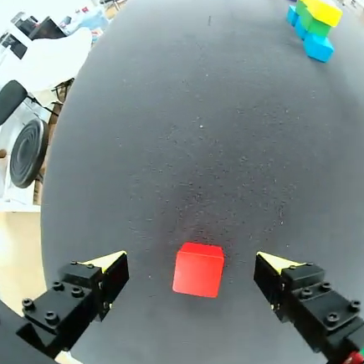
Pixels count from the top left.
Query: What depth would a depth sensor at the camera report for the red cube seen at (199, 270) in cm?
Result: 10.3
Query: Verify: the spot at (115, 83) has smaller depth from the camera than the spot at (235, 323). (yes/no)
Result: No.
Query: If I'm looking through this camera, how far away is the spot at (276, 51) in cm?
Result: 14.9
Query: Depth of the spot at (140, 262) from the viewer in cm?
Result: 14.0
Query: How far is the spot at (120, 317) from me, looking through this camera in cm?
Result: 13.4
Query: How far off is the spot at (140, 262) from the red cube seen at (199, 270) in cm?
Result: 6.2
